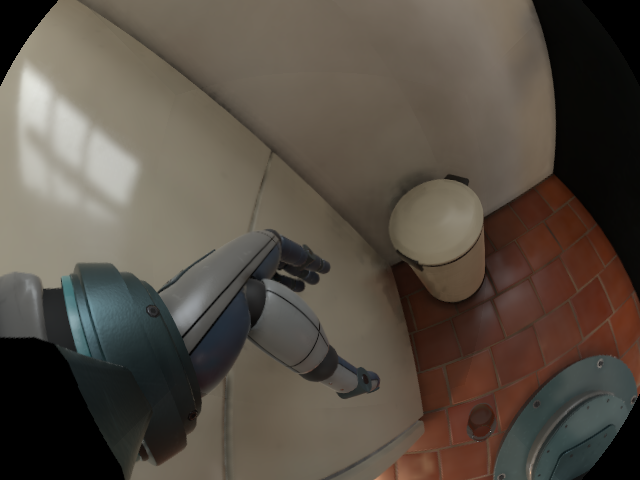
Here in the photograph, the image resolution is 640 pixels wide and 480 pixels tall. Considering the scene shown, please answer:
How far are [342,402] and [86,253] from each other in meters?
0.352

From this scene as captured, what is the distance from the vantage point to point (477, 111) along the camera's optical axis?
0.387m

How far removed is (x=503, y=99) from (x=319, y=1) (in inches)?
20.73

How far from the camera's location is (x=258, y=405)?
0.161 metres

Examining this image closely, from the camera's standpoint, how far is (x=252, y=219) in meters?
0.303

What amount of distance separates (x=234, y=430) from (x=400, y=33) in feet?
2.168

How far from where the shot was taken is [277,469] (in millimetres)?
123

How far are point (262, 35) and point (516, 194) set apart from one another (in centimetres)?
99.0

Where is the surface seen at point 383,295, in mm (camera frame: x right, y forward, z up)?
(189, 602, -165)

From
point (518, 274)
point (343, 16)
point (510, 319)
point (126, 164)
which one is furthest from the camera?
point (518, 274)

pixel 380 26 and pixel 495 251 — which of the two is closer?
pixel 380 26

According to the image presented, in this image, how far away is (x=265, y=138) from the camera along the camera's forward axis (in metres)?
0.457

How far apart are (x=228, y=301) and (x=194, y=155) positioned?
0.885 feet

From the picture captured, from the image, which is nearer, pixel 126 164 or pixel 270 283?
pixel 270 283

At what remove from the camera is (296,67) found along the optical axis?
33.7cm

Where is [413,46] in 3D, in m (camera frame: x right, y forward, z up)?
(0.199, 0.291, 0.412)

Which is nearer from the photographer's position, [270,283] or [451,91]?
[270,283]

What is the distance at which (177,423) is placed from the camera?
2.8cm

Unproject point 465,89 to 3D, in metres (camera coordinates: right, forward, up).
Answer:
(0.360, 0.348, 0.372)

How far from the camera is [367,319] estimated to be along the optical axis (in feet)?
1.454

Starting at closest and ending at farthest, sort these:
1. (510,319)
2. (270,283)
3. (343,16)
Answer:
(270,283), (343,16), (510,319)

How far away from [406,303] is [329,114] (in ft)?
2.280

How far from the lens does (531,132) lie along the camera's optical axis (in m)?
0.392
